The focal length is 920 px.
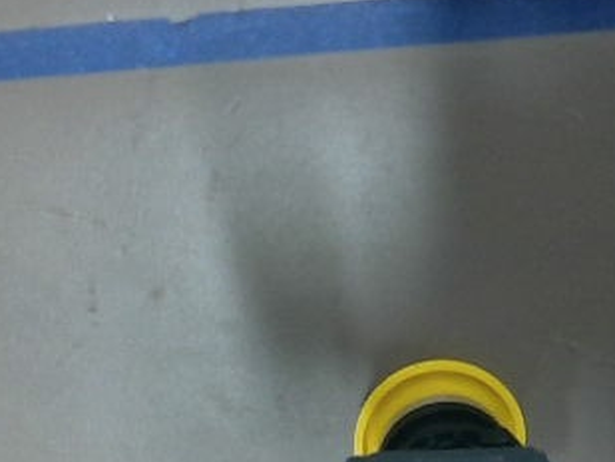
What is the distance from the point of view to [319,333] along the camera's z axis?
0.685ft

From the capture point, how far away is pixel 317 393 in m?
0.21

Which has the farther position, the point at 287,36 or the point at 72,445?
the point at 72,445

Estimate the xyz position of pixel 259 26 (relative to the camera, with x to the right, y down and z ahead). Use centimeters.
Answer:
(-1.0, -4.2, 19.9)

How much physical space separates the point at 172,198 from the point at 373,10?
0.06 metres

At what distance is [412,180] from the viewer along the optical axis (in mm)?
201

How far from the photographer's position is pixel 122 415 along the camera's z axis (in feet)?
0.71

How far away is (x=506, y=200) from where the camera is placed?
0.20 meters

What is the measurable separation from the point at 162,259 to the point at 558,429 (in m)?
0.10

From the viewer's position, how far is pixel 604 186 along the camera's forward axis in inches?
7.71

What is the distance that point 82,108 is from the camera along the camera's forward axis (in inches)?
8.12

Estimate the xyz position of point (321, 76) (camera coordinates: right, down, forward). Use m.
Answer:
(0.003, -0.033, 0.200)

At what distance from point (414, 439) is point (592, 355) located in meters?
0.05

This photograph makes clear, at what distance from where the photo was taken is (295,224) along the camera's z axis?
0.20 m

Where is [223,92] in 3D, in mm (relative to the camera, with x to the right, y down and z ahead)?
(-17, -29, 202)

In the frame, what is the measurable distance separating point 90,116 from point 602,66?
109 mm

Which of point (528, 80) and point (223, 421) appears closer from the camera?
point (528, 80)

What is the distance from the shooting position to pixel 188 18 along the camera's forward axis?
20.1 cm

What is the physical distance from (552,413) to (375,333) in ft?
0.15

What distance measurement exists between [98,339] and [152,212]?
3.2 centimetres

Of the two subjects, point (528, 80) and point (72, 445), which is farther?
point (72, 445)
